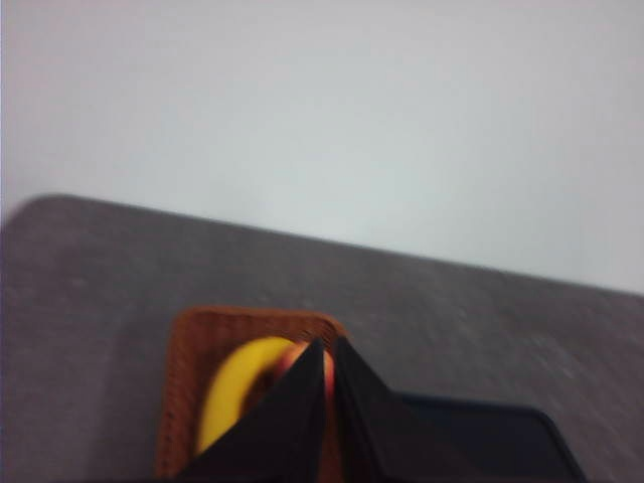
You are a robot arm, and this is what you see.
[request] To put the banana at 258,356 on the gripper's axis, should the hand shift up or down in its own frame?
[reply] down
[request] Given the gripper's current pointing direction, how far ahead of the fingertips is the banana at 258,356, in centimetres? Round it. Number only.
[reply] 31
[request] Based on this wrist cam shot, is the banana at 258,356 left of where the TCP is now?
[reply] Yep.
